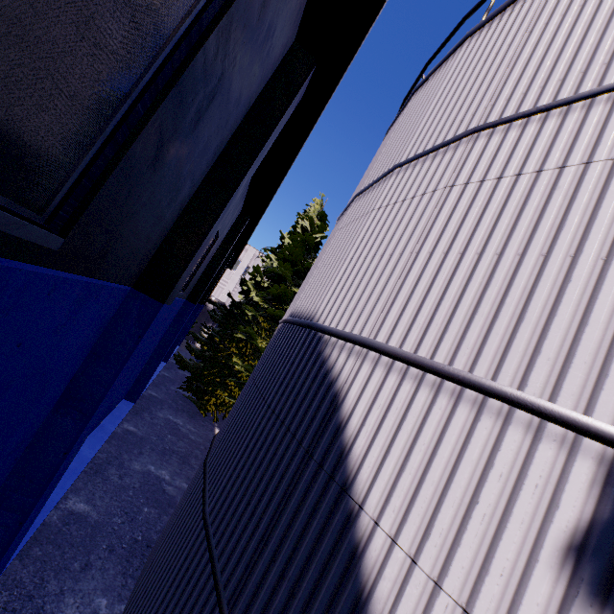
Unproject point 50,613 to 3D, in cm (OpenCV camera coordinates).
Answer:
(-405, 483, 484)

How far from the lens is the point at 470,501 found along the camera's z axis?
2.13 metres

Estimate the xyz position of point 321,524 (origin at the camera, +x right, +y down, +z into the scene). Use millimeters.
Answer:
(136, 1993, 2816)

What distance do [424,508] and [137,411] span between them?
45.4 ft

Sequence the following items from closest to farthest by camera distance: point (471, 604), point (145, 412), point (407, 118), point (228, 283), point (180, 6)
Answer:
point (471, 604)
point (180, 6)
point (407, 118)
point (145, 412)
point (228, 283)

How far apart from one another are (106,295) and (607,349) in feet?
15.8

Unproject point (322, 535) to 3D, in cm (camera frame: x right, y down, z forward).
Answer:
(14, 205, 276)

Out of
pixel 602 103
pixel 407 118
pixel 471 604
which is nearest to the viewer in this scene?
pixel 471 604

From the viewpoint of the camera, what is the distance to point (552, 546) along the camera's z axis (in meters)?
1.82

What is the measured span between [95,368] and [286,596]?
374 cm

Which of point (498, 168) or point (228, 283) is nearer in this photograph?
point (498, 168)

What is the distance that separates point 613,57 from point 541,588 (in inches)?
182

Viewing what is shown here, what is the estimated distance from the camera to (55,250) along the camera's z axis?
219 centimetres

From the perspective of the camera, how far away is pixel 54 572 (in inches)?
214

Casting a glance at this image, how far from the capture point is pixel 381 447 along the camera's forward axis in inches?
109

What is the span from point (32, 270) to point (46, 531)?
6979 mm

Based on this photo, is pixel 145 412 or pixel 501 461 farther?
pixel 145 412

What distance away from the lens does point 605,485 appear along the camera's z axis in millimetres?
1795

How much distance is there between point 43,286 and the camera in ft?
7.59

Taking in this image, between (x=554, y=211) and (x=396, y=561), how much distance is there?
10.3ft

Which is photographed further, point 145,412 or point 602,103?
point 145,412

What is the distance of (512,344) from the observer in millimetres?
2420

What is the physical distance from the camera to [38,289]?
227 cm
